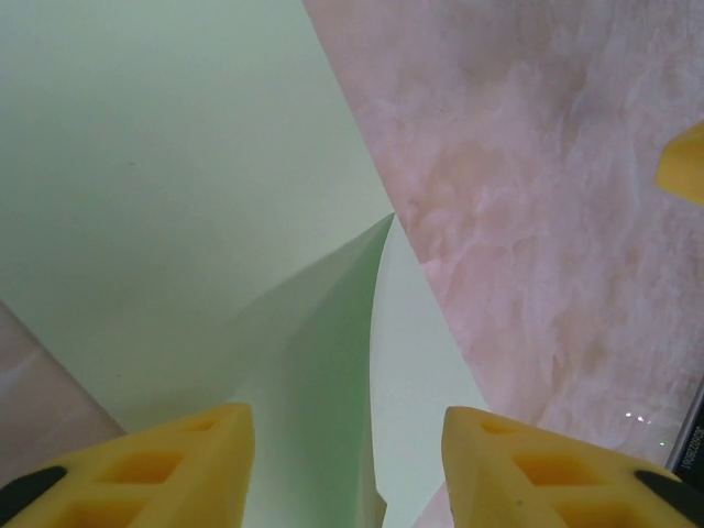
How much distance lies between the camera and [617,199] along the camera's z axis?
242 mm

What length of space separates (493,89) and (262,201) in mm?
110

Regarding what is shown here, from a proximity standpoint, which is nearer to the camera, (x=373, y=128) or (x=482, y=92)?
(x=373, y=128)

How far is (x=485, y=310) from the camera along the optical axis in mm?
171

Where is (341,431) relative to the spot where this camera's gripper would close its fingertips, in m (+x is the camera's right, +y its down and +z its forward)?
(-0.002, 0.015, 0.036)

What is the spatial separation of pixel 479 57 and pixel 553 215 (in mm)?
81

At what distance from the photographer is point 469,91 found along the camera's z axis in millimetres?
158

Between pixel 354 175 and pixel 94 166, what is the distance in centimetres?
6.8

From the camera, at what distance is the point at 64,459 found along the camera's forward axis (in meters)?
0.067

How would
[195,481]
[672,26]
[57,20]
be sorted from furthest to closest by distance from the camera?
[672,26] > [57,20] > [195,481]

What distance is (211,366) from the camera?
4.11 inches

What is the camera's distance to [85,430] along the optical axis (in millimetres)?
89

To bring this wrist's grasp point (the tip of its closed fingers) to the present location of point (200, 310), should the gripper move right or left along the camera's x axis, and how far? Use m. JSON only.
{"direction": "left", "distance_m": 0.035}

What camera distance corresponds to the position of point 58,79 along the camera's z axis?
0.083m

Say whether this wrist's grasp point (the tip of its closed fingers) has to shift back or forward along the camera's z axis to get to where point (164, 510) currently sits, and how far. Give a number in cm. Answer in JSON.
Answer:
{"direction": "back", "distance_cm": 4.0}

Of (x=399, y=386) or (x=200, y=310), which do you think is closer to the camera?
(x=200, y=310)

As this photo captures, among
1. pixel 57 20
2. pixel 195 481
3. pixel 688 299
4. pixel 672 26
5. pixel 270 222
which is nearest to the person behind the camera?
pixel 195 481

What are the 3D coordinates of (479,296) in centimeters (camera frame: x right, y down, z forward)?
(5.2, 1.1, 16.8)

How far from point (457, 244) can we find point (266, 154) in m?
0.080

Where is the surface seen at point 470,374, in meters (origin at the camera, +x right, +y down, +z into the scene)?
(0.048, 0.041, 0.167)

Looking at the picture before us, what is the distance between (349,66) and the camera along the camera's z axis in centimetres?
12.5

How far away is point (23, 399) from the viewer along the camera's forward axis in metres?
0.082

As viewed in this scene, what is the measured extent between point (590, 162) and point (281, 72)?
0.584ft

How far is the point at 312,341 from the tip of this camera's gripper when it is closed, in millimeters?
33

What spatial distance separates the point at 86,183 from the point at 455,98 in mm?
122

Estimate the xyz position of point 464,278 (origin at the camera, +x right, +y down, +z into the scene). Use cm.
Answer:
(4.5, 0.4, 16.2)

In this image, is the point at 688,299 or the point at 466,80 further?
the point at 688,299
